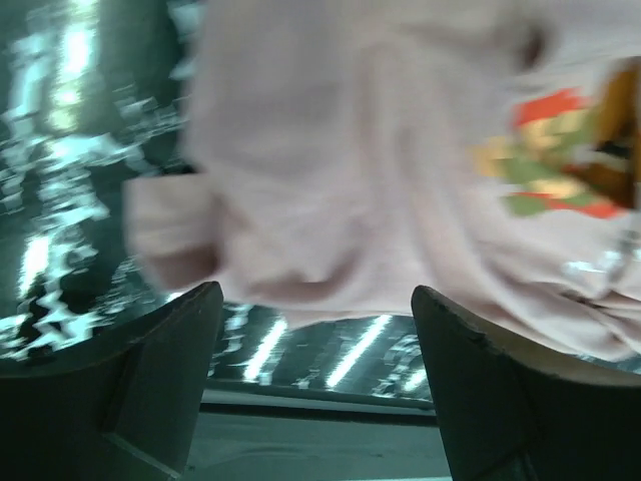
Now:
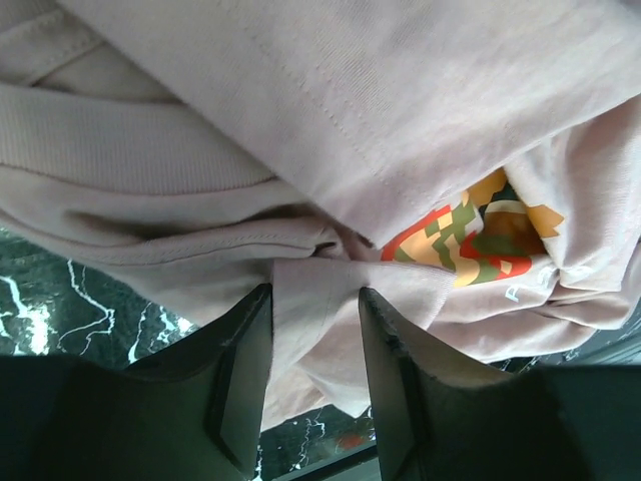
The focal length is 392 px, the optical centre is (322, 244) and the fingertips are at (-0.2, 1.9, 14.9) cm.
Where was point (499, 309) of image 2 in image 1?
[553, 277]
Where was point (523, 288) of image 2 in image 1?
[585, 272]
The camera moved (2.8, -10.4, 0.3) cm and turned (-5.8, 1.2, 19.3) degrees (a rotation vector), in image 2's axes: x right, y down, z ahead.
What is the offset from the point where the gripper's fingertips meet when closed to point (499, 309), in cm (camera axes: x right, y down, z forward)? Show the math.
Same point in image 1: (553, 277)
Lens distortion: small
Corrected for the turn = (553, 277) rotated by (5.8, -1.2, -19.3) degrees = (535, 161)
Parallax in y = 161 - 309 = -148 px
Pixels from centre = 161 - 244 = -83 px
Depth = (focal length * move down - pixels from centre * move ahead) / parallax = (392 * (-10.4) - (-83) * 0.3) / (-148) = (-4076.8 - (-24.9)) / (-148) = -4051.9 / (-148) = 27.4 cm
Right of the camera = (x - centre x) * depth / focal length = (499 - 322) * 27.4 / 392 = 12.4 cm
Down from the camera = (y - centre y) * depth / focal length = (309 - 244) * 27.4 / 392 = 4.5 cm
From the fingertips = (right, down, depth) - fingertips = (12.4, 4.5, 27.4) - (-0.2, 1.9, 14.9) = (12.6, 2.6, 12.5) cm
Between the fingers? no
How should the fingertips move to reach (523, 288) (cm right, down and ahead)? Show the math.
Same point in image 1: (585, 272)
Lens distortion: small
Corrected for the turn = (585, 272) rotated by (5.8, -1.2, -19.3) degrees = (564, 146)
Parallax in y = 146 - 288 = -142 px
Pixels from centre = 146 - 244 = -98 px
Depth = (focal length * move down - pixels from centre * move ahead) / parallax = (392 * (-10.4) - (-98) * 0.3) / (-142) = (-4076.8 - (-29.4)) / (-142) = -4047.4 / (-142) = 28.5 cm
Right of the camera ≈ 14.8 cm
Down from the camera ≈ 3.2 cm
From the fingertips = (right, down, depth) - fingertips = (14.8, 3.2, 28.5) - (-0.2, 1.9, 14.9) = (15.0, 1.3, 13.6) cm
Between the fingers? no
